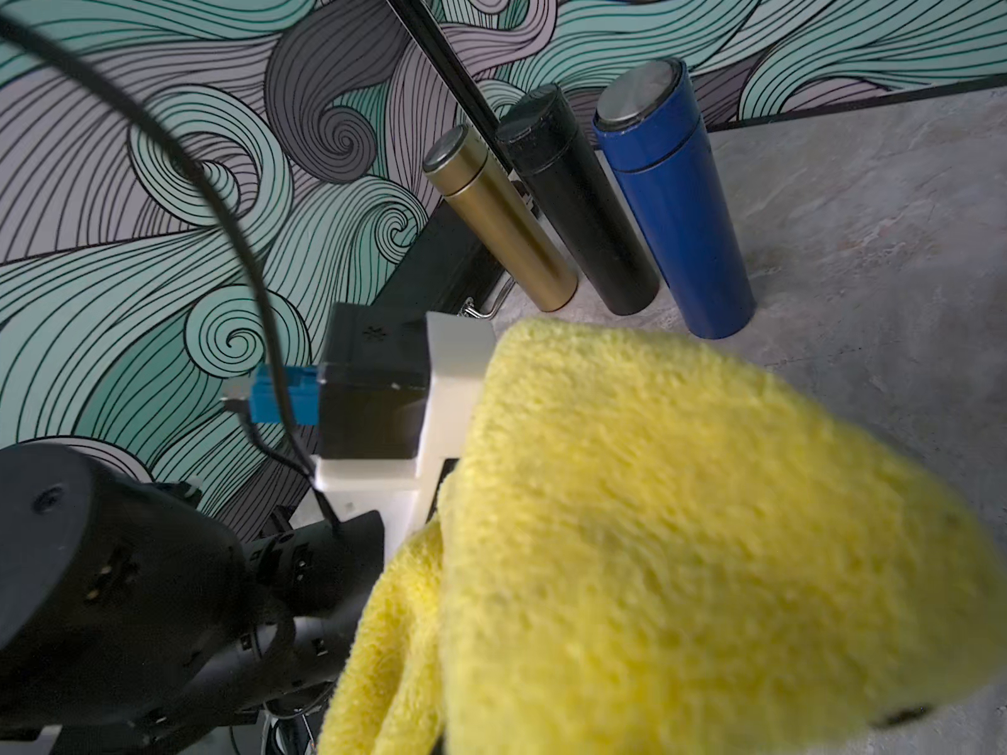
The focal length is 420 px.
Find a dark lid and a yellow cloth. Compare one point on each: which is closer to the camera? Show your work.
Dark lid: at (539, 127), depth ≈ 32.7 cm
Yellow cloth: at (707, 577), depth ≈ 4.8 cm
Comparison: 4.8 < 32.7
Closer to the camera: yellow cloth
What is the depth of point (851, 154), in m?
0.428
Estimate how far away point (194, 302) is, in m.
0.584
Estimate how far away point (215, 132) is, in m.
0.562
